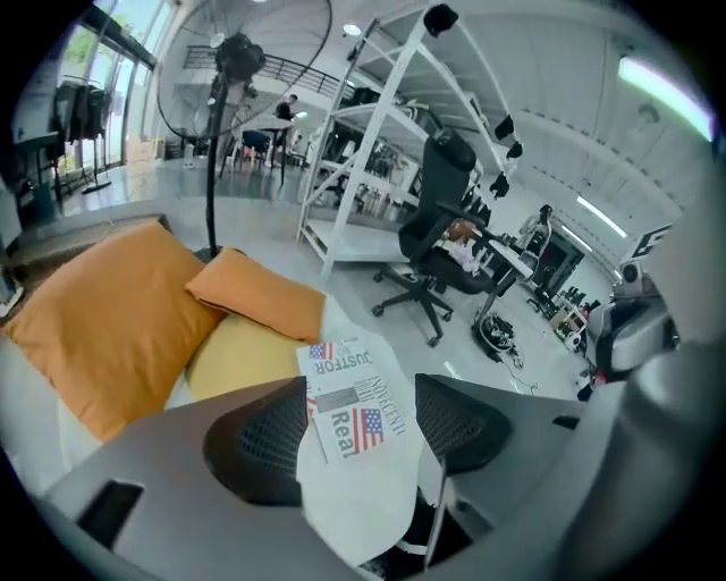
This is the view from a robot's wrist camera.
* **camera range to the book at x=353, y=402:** 32.0 centimetres.
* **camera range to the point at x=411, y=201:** 107.5 centimetres.
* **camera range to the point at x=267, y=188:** 138.9 centimetres.
